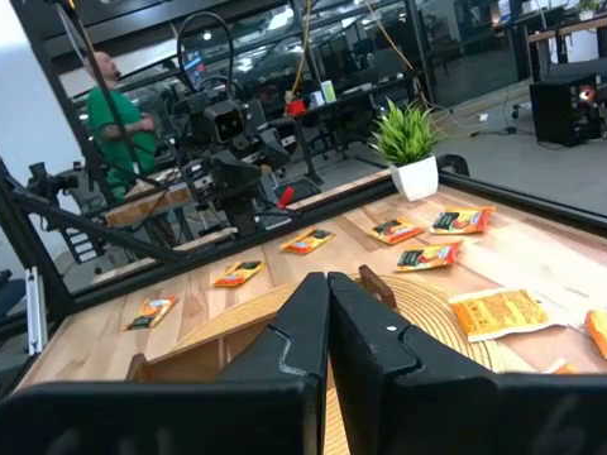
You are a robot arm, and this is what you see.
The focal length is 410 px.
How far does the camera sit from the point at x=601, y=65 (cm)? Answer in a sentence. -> The point at x=601, y=65 sits 298 cm from the camera.
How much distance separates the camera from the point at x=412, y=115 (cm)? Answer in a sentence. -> The point at x=412, y=115 appears at a camera distance of 70 cm.
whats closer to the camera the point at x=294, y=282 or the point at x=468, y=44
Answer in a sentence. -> In the depth comparison of the point at x=294, y=282 and the point at x=468, y=44, the closer one is the point at x=294, y=282.
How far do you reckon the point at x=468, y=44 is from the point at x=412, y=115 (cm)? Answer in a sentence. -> The real-world distance between the point at x=468, y=44 and the point at x=412, y=115 is approximately 411 cm.
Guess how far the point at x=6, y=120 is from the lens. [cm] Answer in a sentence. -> The distance between the lens and the point at x=6, y=120 is 338 cm.
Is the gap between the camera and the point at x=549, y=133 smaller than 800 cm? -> Yes.
